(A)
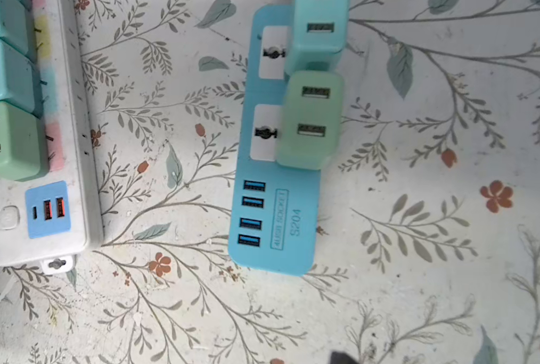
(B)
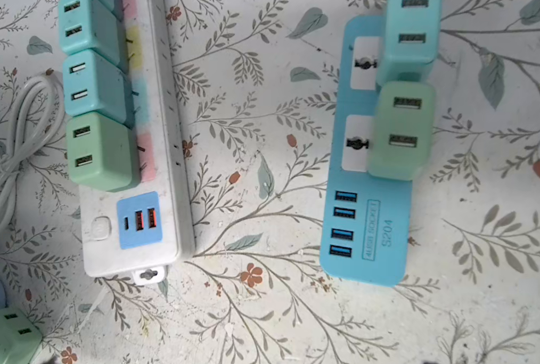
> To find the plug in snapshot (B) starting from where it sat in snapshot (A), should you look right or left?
right
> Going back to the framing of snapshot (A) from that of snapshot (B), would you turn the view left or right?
right
